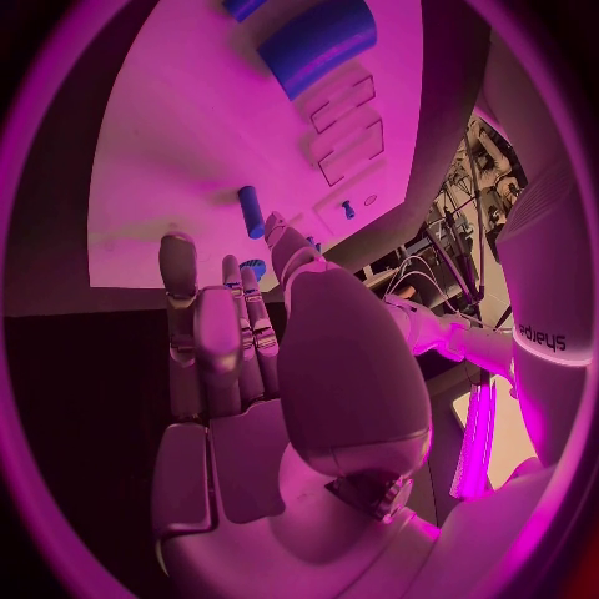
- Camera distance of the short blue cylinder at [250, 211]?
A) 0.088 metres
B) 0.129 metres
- B) 0.129 metres
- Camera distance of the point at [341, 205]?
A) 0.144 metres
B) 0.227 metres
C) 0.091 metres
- B) 0.227 metres
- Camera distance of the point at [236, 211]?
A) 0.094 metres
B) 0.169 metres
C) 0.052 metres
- B) 0.169 metres
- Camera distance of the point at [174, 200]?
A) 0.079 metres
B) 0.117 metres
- B) 0.117 metres
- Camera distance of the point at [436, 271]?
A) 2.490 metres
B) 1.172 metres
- B) 1.172 metres
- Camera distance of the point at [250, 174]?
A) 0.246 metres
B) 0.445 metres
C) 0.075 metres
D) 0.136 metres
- D) 0.136 metres
